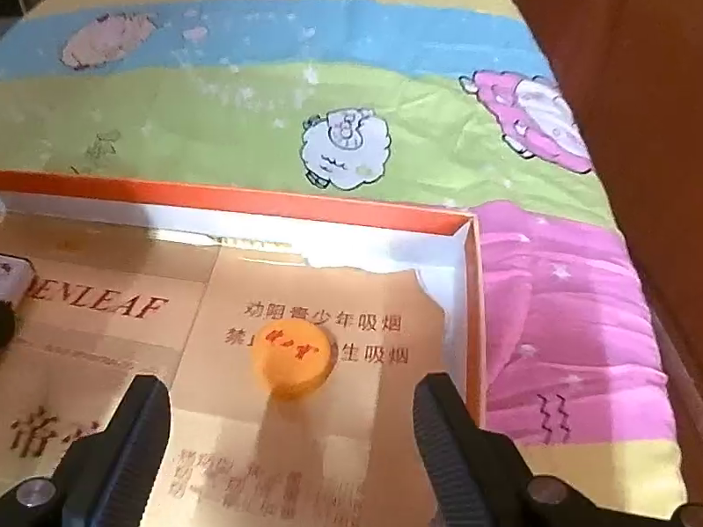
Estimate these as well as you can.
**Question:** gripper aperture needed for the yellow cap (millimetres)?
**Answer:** Approx. 30 millimetres

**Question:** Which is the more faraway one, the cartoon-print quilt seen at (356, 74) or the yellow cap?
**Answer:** The cartoon-print quilt

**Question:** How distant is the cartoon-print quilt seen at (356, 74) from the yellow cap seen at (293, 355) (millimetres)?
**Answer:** Approx. 222 millimetres

